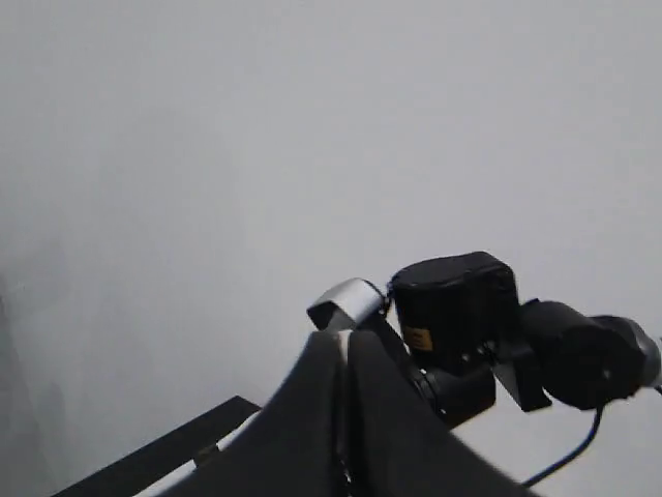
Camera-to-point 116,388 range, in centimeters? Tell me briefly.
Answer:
The distance from the camera to point 116,388 is 99.8 cm.
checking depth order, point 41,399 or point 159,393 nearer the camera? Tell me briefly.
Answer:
From the camera's viewpoint, the closer of point 41,399 and point 159,393 is point 159,393.
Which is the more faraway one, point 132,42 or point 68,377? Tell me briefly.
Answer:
From the camera's viewpoint, the farther of point 132,42 and point 68,377 is point 68,377.
